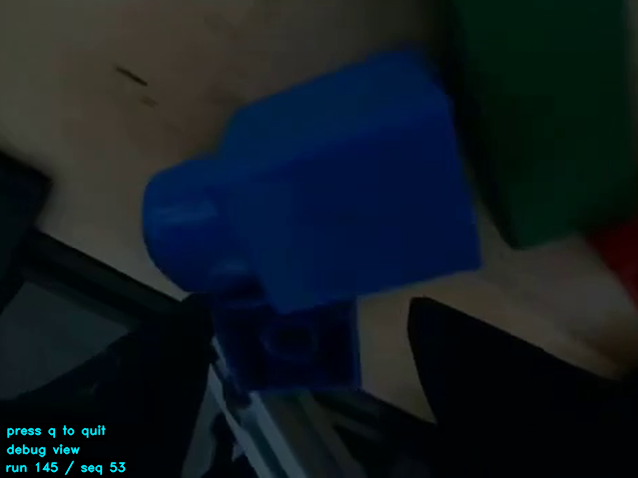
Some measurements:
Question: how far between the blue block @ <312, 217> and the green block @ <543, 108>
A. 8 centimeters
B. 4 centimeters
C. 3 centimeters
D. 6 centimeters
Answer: B

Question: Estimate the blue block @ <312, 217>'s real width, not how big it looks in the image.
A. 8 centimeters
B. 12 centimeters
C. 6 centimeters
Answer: C

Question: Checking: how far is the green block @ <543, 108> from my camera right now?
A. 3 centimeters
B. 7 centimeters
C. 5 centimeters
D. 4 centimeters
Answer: B

